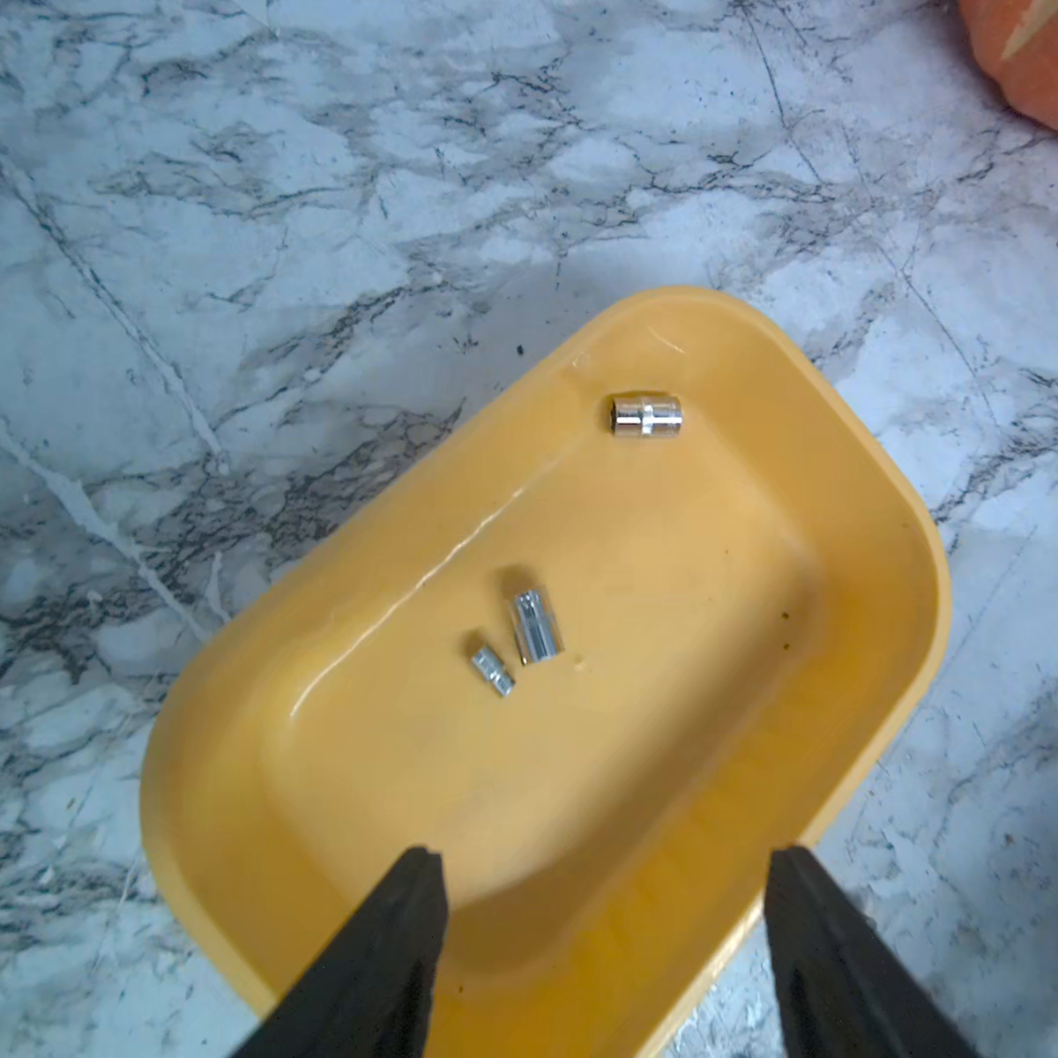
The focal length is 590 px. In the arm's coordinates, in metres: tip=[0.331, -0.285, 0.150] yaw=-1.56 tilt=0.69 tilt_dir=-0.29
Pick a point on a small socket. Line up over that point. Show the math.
Small socket: pixel (486, 659)
Spot straight below the gripper: (507, 748)
Error right in the image ≈ -0.009 m
Error up in the image ≈ 0.031 m
Image right, in the arm's axes = (cos(yaw), sin(yaw)) = (cos(-1.56), sin(-1.56)) = (0.011, -1.000)
Image up, in the arm's axes = (-sin(yaw), cos(yaw)) = (1.000, 0.011)
Move = error right · image right + error up · image up = -0.009 · (0.011, -1.000) + 0.031 · (1.000, 0.011) = (0.031, 0.009) m
Target = tip + move = (0.331, -0.285) + (0.031, 0.009) = (0.362, -0.276) m
Distance to move = √(0.031² + 0.009²) = 0.032 m
Already lined up (within 0.02 m)? 0.032 ≥ 0.02, so no
